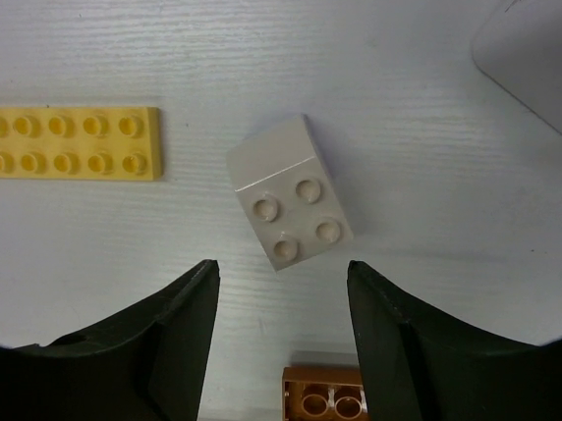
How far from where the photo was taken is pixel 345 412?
0.184 m

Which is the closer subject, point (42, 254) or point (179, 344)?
point (179, 344)

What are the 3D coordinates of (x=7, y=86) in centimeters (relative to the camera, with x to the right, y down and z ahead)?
(-12.4, -5.6, 17.4)

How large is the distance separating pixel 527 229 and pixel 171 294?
147 millimetres

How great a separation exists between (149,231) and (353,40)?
0.404 feet

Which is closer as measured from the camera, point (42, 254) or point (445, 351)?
point (445, 351)

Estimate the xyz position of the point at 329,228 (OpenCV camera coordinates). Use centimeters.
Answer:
(1.8, 0.7, 14.3)

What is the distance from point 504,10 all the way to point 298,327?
15.3 cm

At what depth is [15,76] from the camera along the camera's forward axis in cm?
17.3

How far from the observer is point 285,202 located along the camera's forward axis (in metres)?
0.144

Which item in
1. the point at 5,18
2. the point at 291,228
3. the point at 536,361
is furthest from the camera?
the point at 5,18

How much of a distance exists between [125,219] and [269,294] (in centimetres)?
7.8

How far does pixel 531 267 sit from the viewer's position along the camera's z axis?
0.547ft

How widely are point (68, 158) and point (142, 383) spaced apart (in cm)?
12.7

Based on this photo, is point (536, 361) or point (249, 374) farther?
point (249, 374)

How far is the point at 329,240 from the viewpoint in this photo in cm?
14.3

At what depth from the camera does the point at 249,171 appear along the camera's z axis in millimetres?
150

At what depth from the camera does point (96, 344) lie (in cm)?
7.1

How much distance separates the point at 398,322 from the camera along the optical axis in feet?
0.278

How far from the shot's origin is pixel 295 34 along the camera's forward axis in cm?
15.5

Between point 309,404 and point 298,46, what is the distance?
16.5 centimetres

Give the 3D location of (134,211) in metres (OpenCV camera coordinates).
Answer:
(-0.069, 0.000, 0.182)

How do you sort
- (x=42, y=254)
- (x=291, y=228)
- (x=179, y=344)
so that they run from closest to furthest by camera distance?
(x=179, y=344)
(x=291, y=228)
(x=42, y=254)
